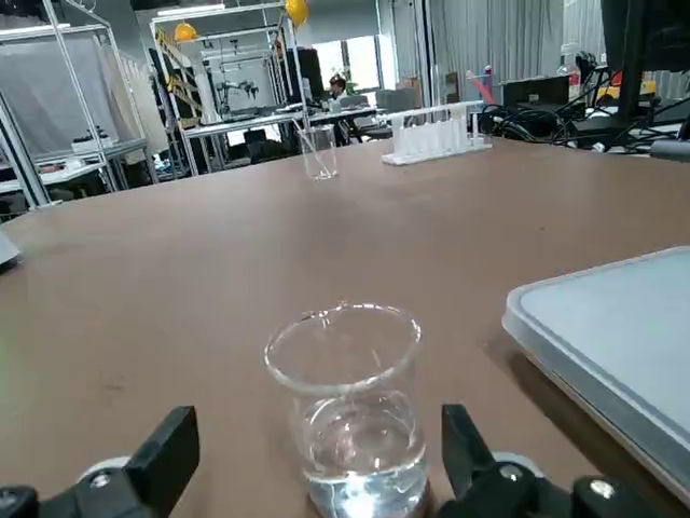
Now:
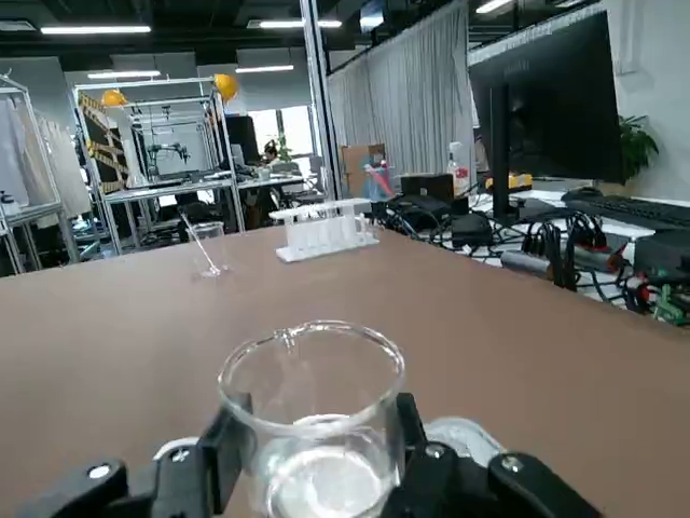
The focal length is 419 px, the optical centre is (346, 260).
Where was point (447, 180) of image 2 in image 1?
[563, 83]
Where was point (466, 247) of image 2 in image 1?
[598, 145]
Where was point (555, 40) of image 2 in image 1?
out of view
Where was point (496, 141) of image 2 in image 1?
[631, 31]
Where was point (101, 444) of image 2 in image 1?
[283, 290]
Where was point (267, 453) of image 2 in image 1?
moved
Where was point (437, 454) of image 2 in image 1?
on the gripper
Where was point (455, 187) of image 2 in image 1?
[569, 92]
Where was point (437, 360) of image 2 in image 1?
[613, 228]
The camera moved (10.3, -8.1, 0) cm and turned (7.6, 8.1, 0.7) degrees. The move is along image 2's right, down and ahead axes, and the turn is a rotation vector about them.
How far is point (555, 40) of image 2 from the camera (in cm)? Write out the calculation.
Match in image 1: out of view, so can't triangulate
Depth ≈ 85.4 cm
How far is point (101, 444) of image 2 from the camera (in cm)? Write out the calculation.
Match in image 1: (283, 290)
Lens distortion: small
Corrected for the turn = (283, 290) rotated by (-7.6, -8.1, -0.7) degrees = (220, 350)
Disparity in x = 220 − 101 = 119 px
Pixels from centre = 220 − 346 = -126 px
Depth = (focal length × move right − pixels from centre × move ahead) ÷ disparity = (419 × 10.3 − (-126) × 0) ÷ 119 = (4315.7 − 0) ÷ 119 = 4315.7 ÷ 119 = 36.3 cm
